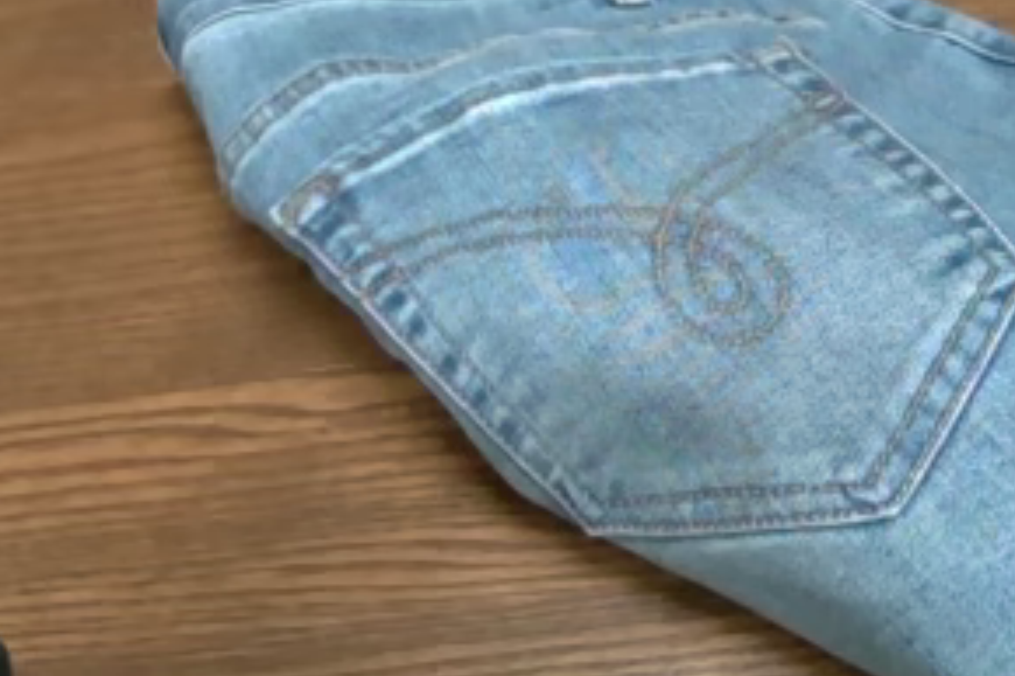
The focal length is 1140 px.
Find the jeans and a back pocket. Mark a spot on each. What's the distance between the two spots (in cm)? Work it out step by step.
Jeans: at (918, 338), depth ~ 21.9 cm
Back pocket: at (677, 271), depth ~ 23.7 cm
Offset across the image ~ 4.6 cm
Depth offset = 23.7 - 21.9 = 1.8 cm
Total distance = sqrt(offset across the image**2 + depth offset**2) = sqrt(4.6**2 + 1.8**2) = 4.9 cm
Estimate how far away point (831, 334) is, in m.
0.22
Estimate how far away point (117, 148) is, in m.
0.37
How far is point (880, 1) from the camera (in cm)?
37.1
